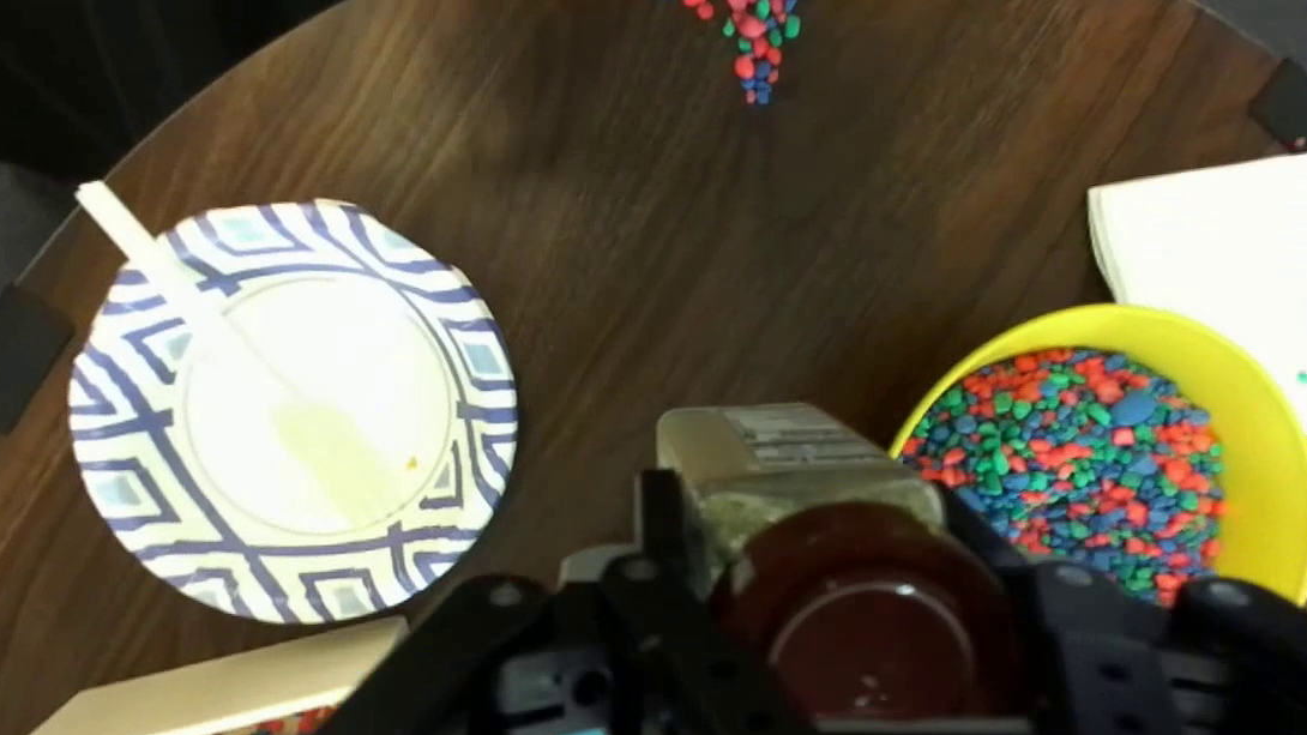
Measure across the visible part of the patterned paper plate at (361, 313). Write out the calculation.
Physical span ≈ 14.8 cm
Opposite edges: (182, 592), (402, 237)
Span in the image = √((402 − 182)² + (592 − 237)²) = 418 px
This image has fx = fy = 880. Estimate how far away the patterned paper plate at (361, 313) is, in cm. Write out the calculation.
Depth = focal length × physical span ÷ span in the image = 880 × 14.8 ÷ 418 = 31.2 cm
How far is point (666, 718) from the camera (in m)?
0.100
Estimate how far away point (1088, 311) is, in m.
0.303
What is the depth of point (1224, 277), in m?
0.370
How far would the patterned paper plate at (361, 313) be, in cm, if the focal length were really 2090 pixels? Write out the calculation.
Depth = focal length × physical span ÷ span in the image = 2090 × 14.8 ÷ 418 = 74.0 cm
